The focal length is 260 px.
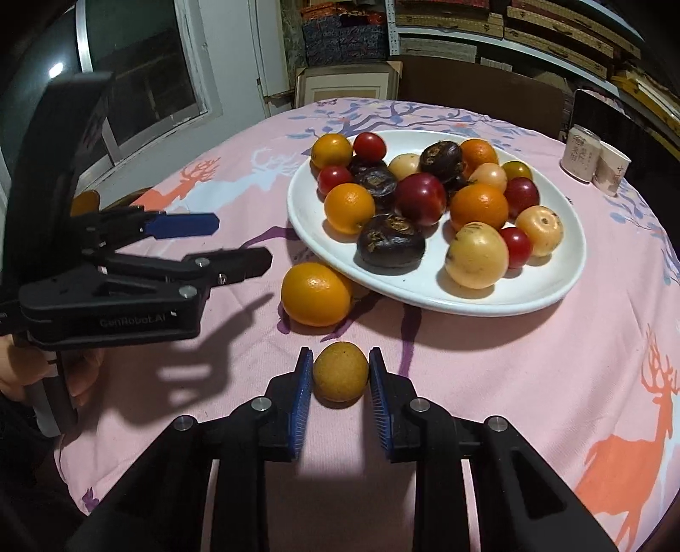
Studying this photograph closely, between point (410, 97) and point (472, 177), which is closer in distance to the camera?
point (472, 177)

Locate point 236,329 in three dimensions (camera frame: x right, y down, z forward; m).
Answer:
(-0.068, 0.026, 0.159)

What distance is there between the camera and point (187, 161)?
1038 millimetres

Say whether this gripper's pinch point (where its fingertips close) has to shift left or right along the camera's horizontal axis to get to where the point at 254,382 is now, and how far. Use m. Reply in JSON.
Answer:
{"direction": "left", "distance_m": 0.050}

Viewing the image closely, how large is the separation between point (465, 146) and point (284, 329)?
23.3 cm

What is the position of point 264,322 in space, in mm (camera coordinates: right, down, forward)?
(-49, 21, 161)

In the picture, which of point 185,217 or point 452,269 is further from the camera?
point 185,217

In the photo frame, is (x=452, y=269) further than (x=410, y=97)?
No

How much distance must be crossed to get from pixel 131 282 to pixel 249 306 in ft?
0.327

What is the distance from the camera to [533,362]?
121 mm

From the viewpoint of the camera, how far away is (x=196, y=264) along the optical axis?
101 millimetres

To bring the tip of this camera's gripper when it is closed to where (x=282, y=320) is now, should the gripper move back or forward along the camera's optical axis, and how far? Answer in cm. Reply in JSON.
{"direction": "forward", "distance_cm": 3.1}

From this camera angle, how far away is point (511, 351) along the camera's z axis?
0.129m

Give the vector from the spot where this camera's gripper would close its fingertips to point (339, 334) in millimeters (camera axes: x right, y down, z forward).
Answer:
(-3, -10, 22)

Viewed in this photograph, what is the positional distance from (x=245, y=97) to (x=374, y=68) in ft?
2.357

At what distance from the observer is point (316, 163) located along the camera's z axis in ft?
0.705

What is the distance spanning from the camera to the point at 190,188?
0.976ft

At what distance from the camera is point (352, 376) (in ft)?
0.361

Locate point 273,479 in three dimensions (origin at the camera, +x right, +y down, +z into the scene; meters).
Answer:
(-0.033, 0.092, 0.099)

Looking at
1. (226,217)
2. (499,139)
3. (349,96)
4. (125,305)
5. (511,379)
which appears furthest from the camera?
(349,96)

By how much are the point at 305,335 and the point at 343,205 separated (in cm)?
9.0

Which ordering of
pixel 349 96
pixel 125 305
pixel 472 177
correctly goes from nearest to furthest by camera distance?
pixel 125 305 < pixel 472 177 < pixel 349 96

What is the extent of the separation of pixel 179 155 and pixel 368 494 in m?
1.427

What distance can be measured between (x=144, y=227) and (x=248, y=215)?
111 mm

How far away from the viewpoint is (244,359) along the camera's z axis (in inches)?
5.69

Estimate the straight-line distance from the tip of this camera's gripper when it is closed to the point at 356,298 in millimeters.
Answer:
47

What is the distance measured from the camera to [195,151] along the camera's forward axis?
1048 millimetres
